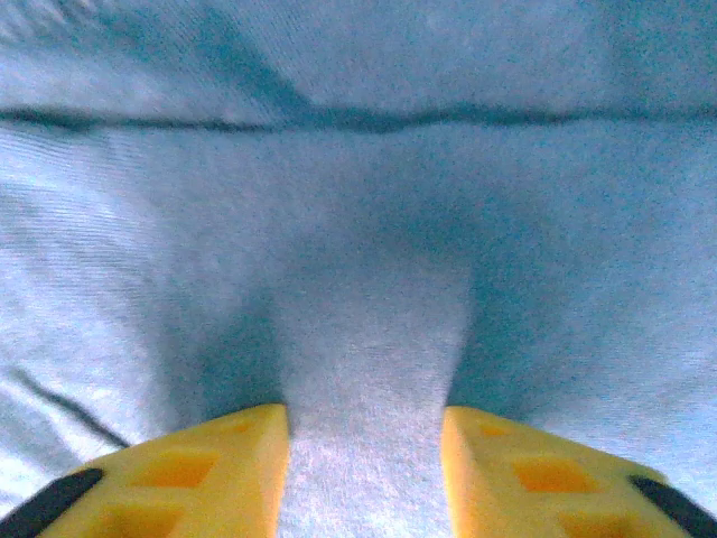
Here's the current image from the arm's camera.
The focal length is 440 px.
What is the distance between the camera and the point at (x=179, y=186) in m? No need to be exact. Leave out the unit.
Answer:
0.08
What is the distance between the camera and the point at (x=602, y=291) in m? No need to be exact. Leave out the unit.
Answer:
0.09
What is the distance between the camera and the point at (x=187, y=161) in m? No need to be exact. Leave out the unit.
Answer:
0.08
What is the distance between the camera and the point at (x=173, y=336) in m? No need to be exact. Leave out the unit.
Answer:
0.09
